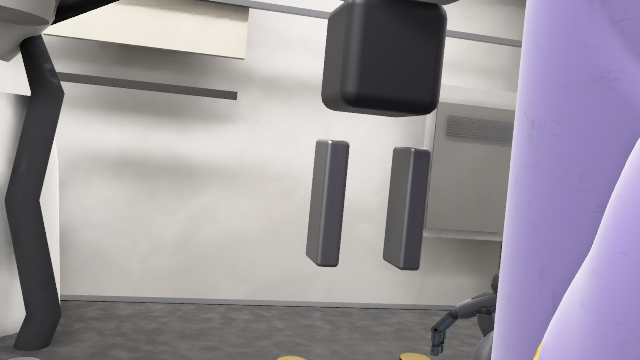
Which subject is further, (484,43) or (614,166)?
(484,43)

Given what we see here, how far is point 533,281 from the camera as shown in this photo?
12.79 inches

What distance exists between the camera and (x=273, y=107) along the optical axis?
3332 mm

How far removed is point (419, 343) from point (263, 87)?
6.598ft

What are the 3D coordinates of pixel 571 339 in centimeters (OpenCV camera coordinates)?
(10.0, 6.4, 23.9)

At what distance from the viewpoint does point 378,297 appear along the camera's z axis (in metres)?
3.56

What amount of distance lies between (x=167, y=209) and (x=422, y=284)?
61.71 inches

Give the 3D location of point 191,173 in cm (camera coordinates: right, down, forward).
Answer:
(-69.7, -3.5, 325.3)

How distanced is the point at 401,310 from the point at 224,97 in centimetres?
152.2

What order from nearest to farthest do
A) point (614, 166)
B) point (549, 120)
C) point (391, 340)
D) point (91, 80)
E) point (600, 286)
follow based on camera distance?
1. point (600, 286)
2. point (614, 166)
3. point (549, 120)
4. point (391, 340)
5. point (91, 80)

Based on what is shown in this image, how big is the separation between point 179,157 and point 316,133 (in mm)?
770

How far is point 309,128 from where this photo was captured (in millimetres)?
3389

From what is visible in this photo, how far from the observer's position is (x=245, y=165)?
3319 mm

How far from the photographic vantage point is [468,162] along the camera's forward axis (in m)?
3.34

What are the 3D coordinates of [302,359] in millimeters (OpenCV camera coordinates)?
(-31, 320, 1069)

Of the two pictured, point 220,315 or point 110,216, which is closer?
point 220,315

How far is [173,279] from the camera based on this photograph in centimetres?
327.2

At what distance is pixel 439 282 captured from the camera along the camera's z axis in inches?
143.73

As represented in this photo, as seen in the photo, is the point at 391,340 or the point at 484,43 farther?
the point at 484,43

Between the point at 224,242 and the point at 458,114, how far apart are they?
1.47 meters

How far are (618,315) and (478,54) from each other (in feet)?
11.73

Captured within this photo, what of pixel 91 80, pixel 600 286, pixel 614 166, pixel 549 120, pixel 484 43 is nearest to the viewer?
pixel 600 286

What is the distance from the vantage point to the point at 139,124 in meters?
3.17
